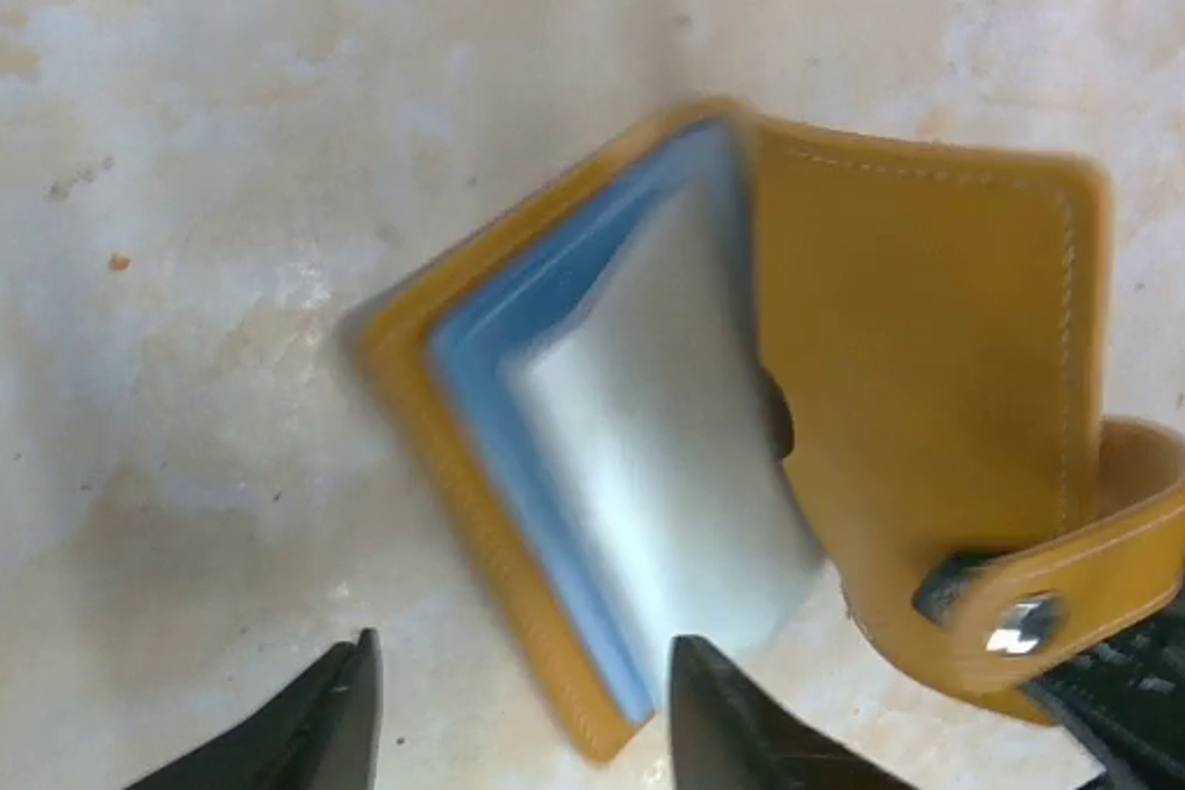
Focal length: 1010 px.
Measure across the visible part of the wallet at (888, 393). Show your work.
Actual size ≈ 10.9 cm
Edges: (505, 611), (1107, 270)
Apparent size = sqrt((1107 - 505)^2 + (611 - 270)^2) = 692 px
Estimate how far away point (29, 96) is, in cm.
12.4
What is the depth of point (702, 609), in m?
0.216
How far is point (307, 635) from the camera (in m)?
0.165
